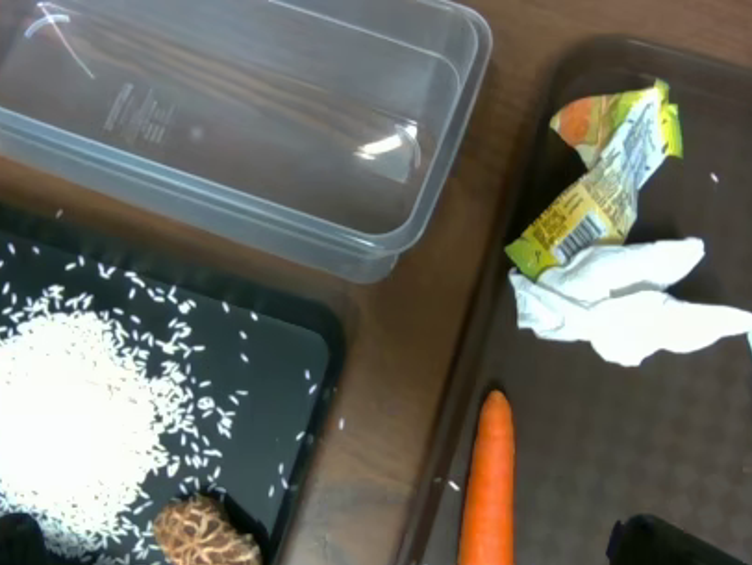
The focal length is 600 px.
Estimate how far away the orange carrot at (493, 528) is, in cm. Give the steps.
Real span ~ 2.6 cm
Edges: (462, 528), (512, 528)
Apparent span = 512 - 462 = 50 px
Distance = focal length * real span / apparent span = 600 * 2.6 / 50 = 31.2 cm
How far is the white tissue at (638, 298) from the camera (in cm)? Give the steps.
Real span ~ 6.0 cm
Edges: (626, 247), (652, 353)
Apparent span = sqrt((652 - 626)**2 + (353 - 247)**2) = 109 px
Distance = focal length * real span / apparent span = 600 * 6.0 / 109 = 33.0 cm
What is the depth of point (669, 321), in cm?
31.9
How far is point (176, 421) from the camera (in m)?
0.350
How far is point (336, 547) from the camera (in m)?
0.335
